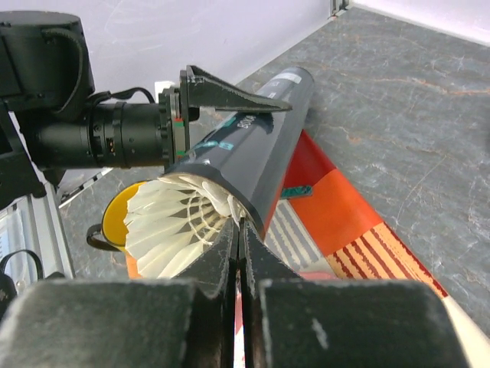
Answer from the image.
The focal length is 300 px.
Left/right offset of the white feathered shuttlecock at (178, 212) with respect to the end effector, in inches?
left by 1.4
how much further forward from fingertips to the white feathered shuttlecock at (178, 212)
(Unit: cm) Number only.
1.8
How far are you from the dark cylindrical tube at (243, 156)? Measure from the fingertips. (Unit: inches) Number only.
1.8
